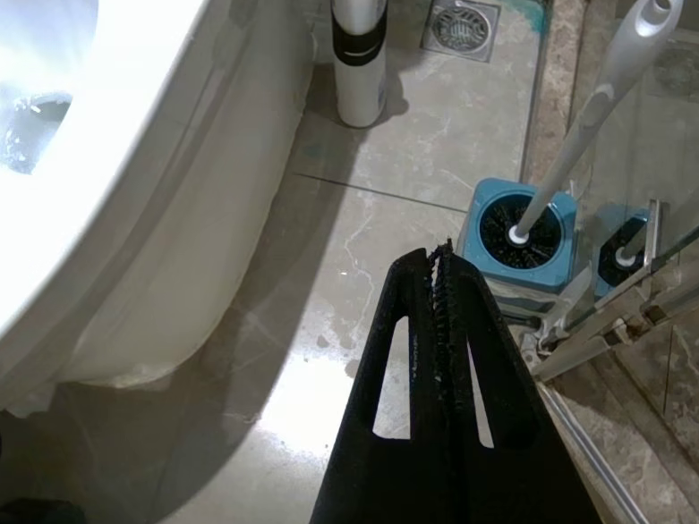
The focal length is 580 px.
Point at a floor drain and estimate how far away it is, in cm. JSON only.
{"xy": [462, 21], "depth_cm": 82.0}
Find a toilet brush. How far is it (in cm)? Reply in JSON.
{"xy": [517, 235], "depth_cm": 55.6}
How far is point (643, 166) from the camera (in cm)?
41.4
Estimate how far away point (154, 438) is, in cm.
64.9
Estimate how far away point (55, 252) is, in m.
0.292
